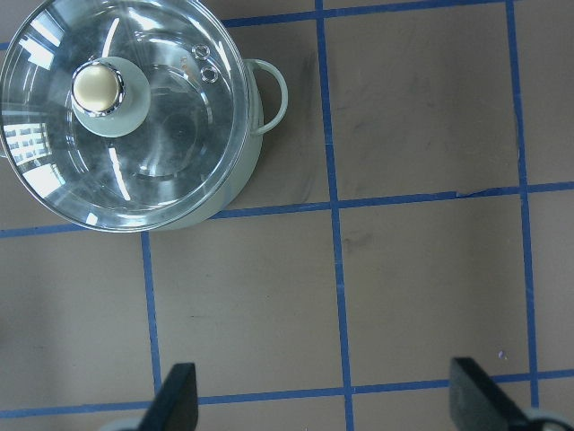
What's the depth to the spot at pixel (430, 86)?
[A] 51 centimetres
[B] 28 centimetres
[A]
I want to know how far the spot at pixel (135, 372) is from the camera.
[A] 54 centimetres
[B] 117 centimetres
[A]
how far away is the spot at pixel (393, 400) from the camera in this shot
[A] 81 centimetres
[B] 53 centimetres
[B]
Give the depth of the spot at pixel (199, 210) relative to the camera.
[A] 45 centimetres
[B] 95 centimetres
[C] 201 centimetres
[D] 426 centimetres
[A]
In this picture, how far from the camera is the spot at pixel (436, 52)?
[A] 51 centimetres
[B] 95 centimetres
[A]
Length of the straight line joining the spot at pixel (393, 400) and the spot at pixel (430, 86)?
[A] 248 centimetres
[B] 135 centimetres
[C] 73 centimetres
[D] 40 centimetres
[D]
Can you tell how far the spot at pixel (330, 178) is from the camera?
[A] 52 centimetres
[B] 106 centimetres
[A]
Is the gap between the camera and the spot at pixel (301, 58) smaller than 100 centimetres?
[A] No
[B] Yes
[B]
